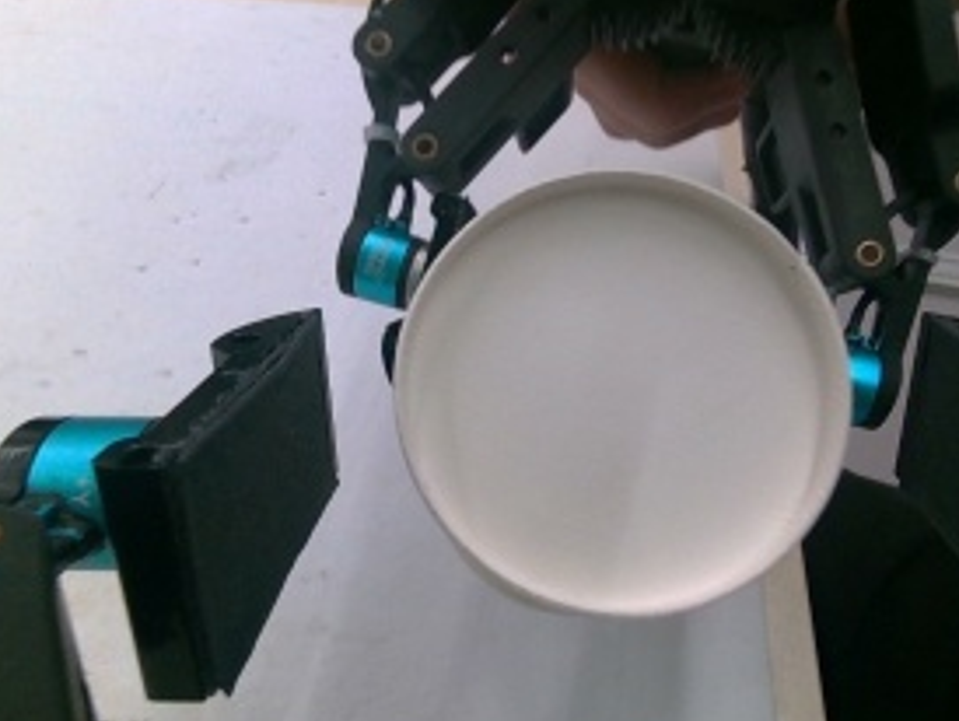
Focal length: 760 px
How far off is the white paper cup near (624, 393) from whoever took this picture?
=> The white paper cup near (624, 393) sits about 3.5 in away.
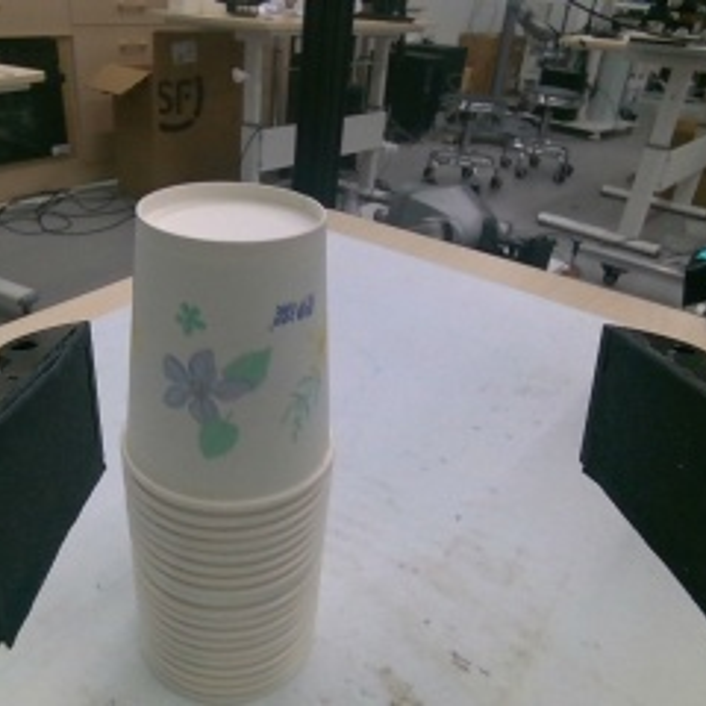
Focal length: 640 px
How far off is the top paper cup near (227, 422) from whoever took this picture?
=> The top paper cup near (227, 422) sits about 7.0 in away.
